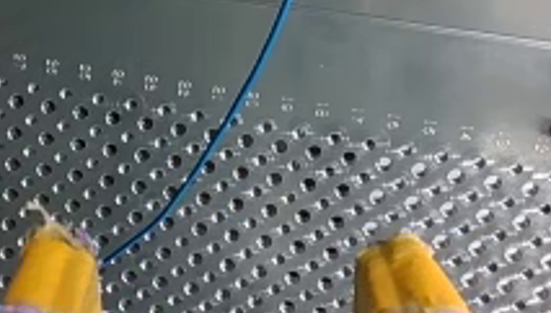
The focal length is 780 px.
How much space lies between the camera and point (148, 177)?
461 mm

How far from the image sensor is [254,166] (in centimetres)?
45.4

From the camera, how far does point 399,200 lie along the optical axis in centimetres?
45.2

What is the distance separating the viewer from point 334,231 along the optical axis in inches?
18.16

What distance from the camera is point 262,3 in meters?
0.43

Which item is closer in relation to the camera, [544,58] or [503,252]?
[544,58]

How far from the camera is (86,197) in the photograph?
0.47m

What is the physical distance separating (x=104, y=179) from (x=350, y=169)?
148 mm

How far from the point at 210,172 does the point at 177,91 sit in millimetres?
52

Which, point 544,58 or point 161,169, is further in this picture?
point 161,169

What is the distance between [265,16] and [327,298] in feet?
0.57

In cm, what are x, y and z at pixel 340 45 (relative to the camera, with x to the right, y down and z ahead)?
(3.5, -6.1, 43.0)

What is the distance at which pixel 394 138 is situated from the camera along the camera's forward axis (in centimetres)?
44.2

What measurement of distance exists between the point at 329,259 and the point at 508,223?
102mm

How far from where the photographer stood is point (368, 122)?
0.44m

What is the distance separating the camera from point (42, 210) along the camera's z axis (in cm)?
47.3

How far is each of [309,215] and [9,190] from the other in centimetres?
18.6

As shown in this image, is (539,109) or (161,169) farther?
(161,169)

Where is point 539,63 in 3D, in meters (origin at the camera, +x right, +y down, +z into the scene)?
(0.139, -0.049, 0.424)

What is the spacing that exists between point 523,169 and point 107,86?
23.9 cm

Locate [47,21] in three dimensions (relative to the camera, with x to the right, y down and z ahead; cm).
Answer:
(-13.1, -7.8, 43.9)
